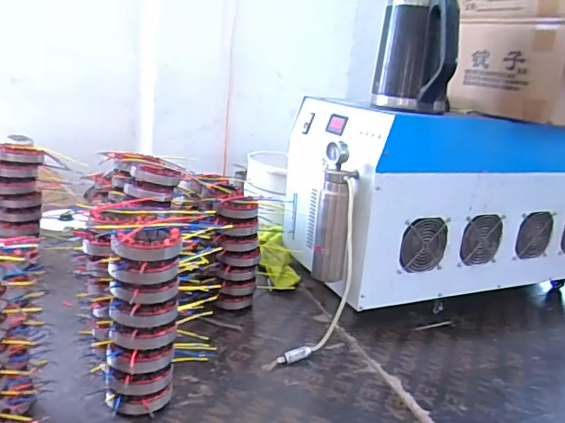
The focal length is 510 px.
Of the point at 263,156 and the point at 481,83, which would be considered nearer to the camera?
the point at 481,83

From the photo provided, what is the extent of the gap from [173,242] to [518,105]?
28.56 inches

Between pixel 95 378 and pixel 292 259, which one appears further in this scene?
pixel 292 259

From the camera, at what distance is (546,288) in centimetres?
131.8

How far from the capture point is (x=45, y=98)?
6.257ft

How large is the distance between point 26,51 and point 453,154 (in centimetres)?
157.6

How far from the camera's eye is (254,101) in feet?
5.426

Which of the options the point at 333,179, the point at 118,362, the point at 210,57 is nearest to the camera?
the point at 118,362

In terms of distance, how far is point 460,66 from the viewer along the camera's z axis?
42.39 inches

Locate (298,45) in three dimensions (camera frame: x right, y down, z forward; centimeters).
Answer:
(5.2, -52.9, 161.2)

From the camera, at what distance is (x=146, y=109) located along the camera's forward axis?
1679mm

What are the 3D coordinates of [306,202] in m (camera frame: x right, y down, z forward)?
(0.055, -0.021, 1.140)

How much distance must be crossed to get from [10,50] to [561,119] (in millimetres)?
1773

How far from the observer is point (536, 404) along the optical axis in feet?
2.633

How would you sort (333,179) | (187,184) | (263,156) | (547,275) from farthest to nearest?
(263,156) > (547,275) > (187,184) > (333,179)

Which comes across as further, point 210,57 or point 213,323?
point 210,57

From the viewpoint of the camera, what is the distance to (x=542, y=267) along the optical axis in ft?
3.750

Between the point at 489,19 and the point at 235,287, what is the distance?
74.9 cm

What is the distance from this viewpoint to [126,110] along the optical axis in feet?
6.466

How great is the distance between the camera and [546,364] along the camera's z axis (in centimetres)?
93.1

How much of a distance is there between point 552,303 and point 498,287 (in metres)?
0.289

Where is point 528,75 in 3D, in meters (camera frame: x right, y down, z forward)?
(0.476, -0.265, 0.953)

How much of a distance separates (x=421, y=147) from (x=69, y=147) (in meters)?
1.473
